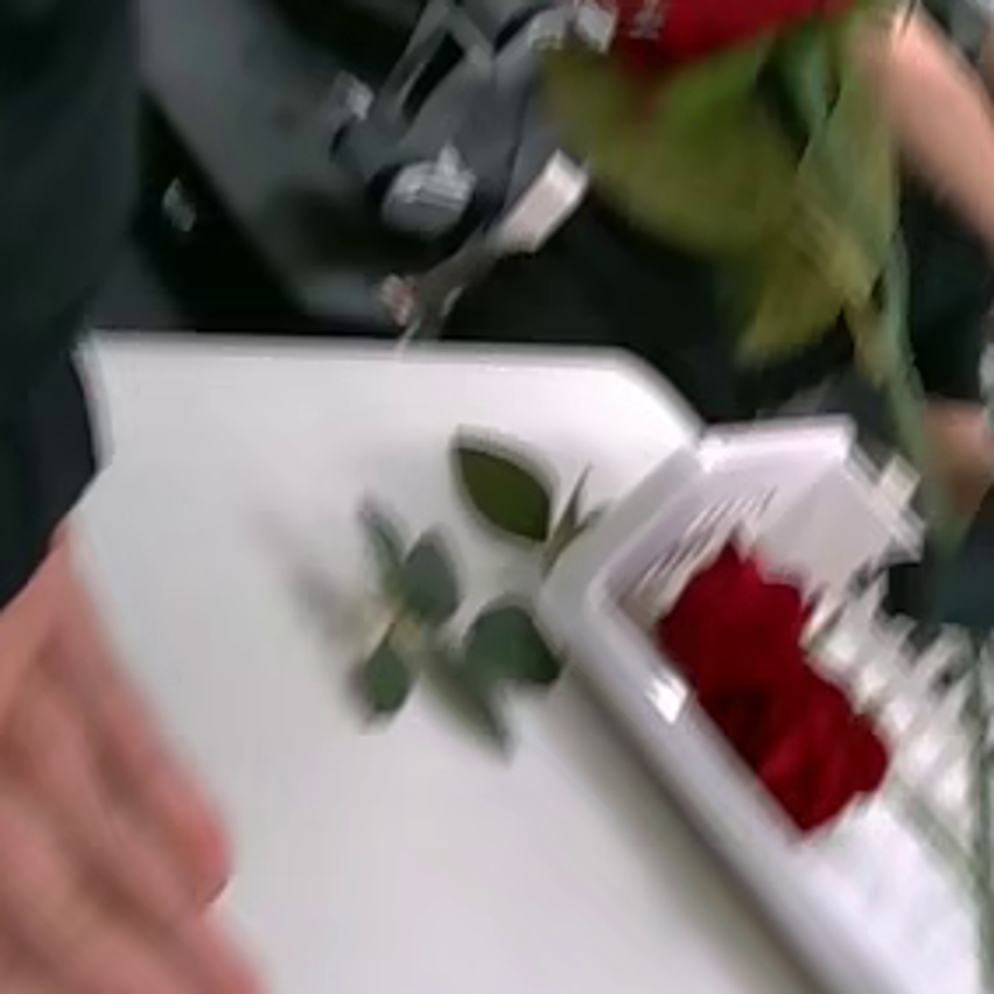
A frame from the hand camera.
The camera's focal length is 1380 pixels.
Prompt: Sweeping the dark leaf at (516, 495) away from the red flower at (743, 645) means moving it which way in the image, left or right?
Response: Left

Prompt: Setting something down next to the red flower at (743, 645) but not between the dark leaf and the red flower at (743, 645), which side of the red flower at (743, 645) should it go, left or right?
Response: Right

